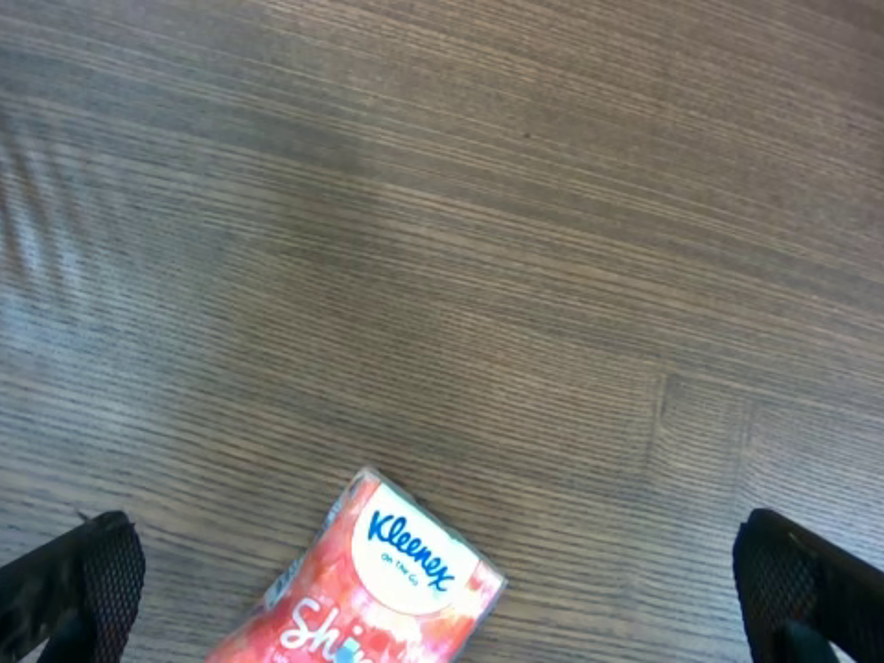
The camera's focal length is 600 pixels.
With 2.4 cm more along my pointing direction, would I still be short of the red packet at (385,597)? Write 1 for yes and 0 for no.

1

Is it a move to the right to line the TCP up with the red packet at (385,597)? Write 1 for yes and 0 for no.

0

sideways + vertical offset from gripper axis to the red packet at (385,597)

left by 1.4 cm; down by 6.2 cm

